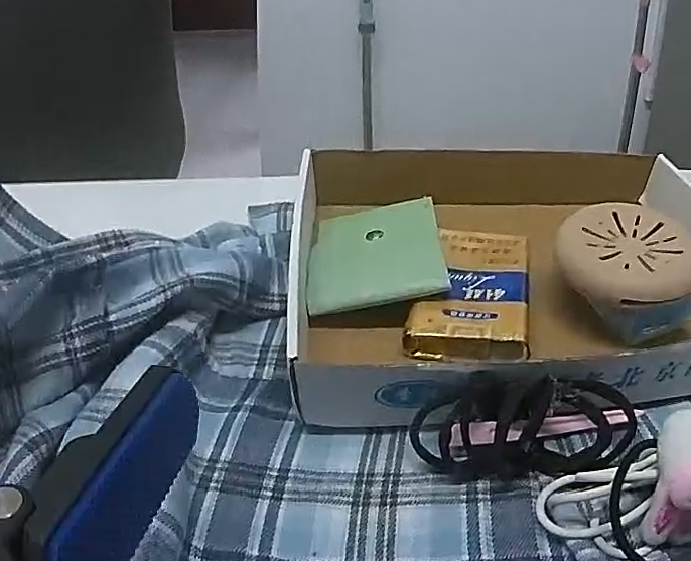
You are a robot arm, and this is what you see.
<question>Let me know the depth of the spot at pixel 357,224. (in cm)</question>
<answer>35.9</answer>
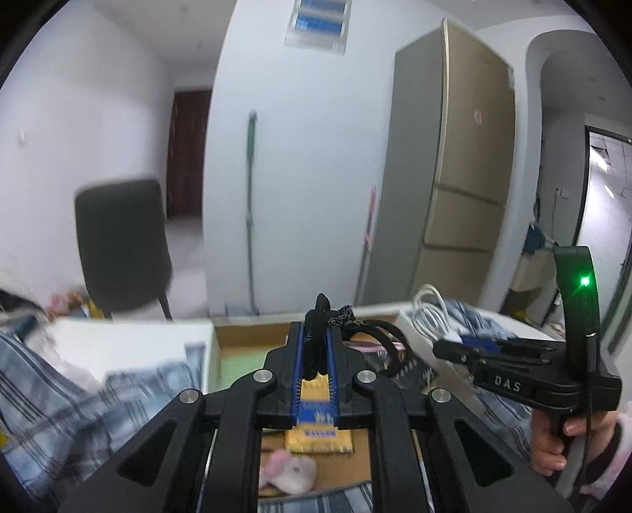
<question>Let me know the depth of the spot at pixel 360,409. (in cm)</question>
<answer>6.8</answer>
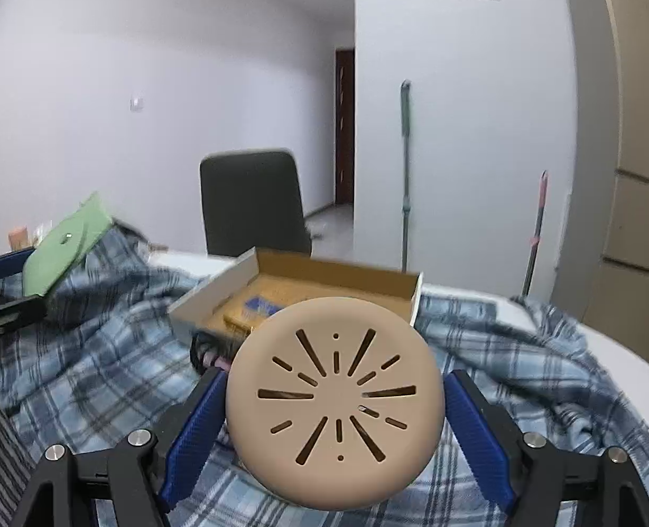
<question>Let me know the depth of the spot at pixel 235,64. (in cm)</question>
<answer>223.9</answer>
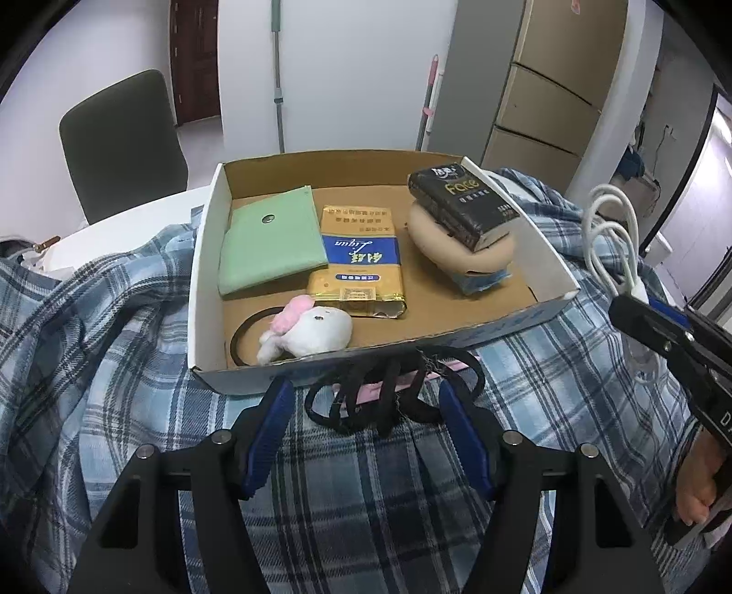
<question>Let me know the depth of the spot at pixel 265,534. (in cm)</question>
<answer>9.3</answer>
